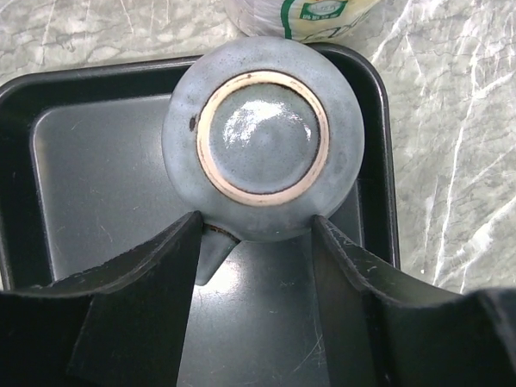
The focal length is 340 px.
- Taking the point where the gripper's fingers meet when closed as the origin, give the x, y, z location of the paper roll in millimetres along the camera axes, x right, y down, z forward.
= [19, -91, -9]
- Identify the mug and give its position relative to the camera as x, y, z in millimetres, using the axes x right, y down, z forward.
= [-2, -17, 138]
